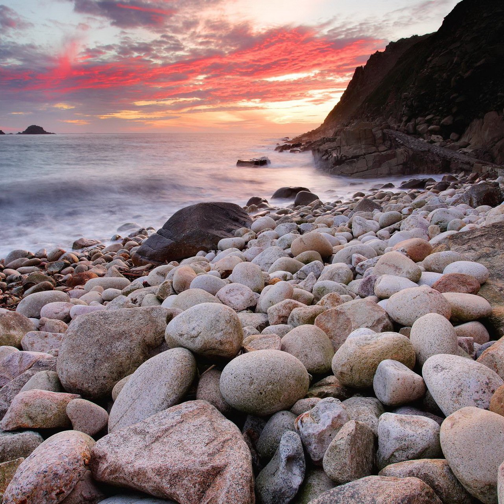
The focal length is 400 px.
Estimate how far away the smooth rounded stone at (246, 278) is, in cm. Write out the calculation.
Endpoints: (232, 271), (264, 285)
Physical size ≈ 30.0 cm
Size in pixels = sqrt((264 - 232)^2 + (285 - 271)^2) = 35 px
Depth = focal length * physical size / size in pixels = 400 * 30.0 / 35 = 342.9 cm
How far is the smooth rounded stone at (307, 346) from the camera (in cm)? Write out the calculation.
Endpoints: (286, 333), (331, 369)
Physical size ≈ 27.7 cm
Size in pixels = sqrt((331 - 286)^2 + (369 - 333)^2) = 58 px
Depth = focal length * physical size / size in pixels = 400 * 27.7 / 58 = 191.0 cm
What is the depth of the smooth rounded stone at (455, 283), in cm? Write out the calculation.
Endpoints: (431, 285), (480, 287)
Physical size ≈ 30.7 cm
Size in pixels = sqrt((480 - 431)^2 + (287 - 285)^2) = 49 px
Depth = focal length * physical size / size in pixels = 400 * 30.7 / 49 = 250.6 cm
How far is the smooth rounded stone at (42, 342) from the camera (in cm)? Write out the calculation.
Endpoints: (21, 339), (61, 343)
Physical size ≈ 27.9 cm
Size in pixels = sqrt((61 - 21)^2 + (343 - 339)^2) = 40 px
Depth = focal length * physical size / size in pixels = 400 * 27.9 / 40 = 279.0 cm
